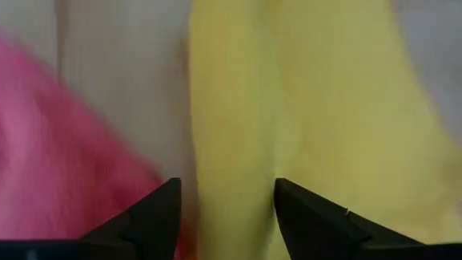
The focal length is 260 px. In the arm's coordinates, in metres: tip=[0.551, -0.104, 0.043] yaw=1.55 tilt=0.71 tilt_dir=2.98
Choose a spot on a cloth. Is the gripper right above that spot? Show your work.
Cloth: pixel (313, 111)
Going straight down, the gripper lands at: (227, 195)
Error right in the picture ≈ 0.060 m
Error up in the picture ≈ 0.056 m
Picture right, in the arm's axes = (cos(yaw), sin(yaw)) = (cos(1.55), sin(1.55)) = (0.021, 1.000)
Picture up, in the arm's axes = (-sin(yaw), cos(yaw)) = (-1.000, 0.021)
Move = error right * picture right + error up * picture up = 0.060 * (0.021, 1.000) + 0.056 * (-1.000, 0.021) = (-0.055, 0.061) m
Target = tip + move = (0.551, -0.104) + (-0.055, 0.061) = (0.496, -0.043) m
Distance to move = sqrt((-0.055)^2 + 0.061^2) = 0.082 m
Lined up (within 0.02 m)? 0.082 >= 0.02, so no
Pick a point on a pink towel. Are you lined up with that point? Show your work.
Pink towel: pixel (7, 127)
Going straight down, the gripper lands at: (227, 195)
Error right in the picture ≈ -0.099 m
Error up in the picture ≈ 0.028 m
Picture right, in the arm's axes = (cos(yaw), sin(yaw)) = (cos(1.55), sin(1.55)) = (0.021, 1.000)
Picture up, in the arm's axes = (-sin(yaw), cos(yaw)) = (-1.000, 0.021)
Move = error right * picture right + error up * picture up = -0.099 * (0.021, 1.000) + 0.028 * (-1.000, 0.021) = (-0.030, -0.098) m
Target = tip + move = (0.551, -0.104) + (-0.030, -0.098) = (0.521, -0.202) m
Distance to move = sqrt((-0.030)^2 + (-0.098)^2) = 0.102 m
Lined up (within 0.02 m)? 0.102 >= 0.02, so no
